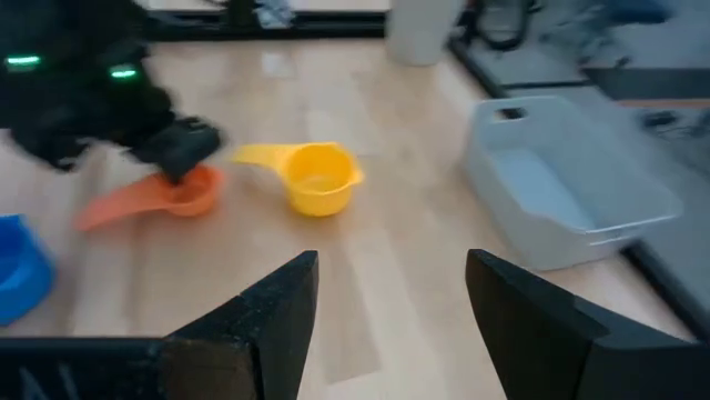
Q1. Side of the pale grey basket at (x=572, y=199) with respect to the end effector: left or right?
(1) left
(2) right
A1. (2)

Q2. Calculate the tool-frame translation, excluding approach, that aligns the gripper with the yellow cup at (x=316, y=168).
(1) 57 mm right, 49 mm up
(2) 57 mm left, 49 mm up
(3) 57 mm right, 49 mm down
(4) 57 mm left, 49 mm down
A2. (4)

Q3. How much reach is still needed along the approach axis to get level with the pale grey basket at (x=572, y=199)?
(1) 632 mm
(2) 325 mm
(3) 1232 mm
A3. (2)

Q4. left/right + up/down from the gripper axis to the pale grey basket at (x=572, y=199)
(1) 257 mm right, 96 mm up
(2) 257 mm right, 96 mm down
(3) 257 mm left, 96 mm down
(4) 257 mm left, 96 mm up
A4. (2)

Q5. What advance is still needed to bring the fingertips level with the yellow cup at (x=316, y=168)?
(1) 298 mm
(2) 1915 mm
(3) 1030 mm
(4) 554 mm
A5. (1)

